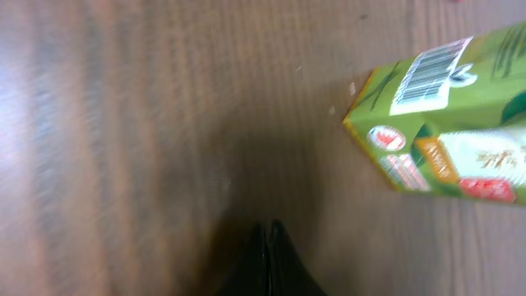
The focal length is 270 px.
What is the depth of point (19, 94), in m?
0.066
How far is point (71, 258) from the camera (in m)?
0.070
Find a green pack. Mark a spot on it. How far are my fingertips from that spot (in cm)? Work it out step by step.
Where the fingertips would meet: at (259, 244), depth ≈ 9.5 cm
Green pack: at (436, 122), depth ≈ 9.2 cm
Ahead = object depth − fingertip depth = 9.2 − 9.5 = -0.3 cm
Right of the fingertips ≈ 6.1 cm
Down from the fingertips ≈ -4.3 cm
Straight-line distance = √(ahead² + right² + down²) = √((-0.3)² + 6.1² + (-4.3)²) = 7.5 cm
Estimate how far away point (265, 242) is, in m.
0.080
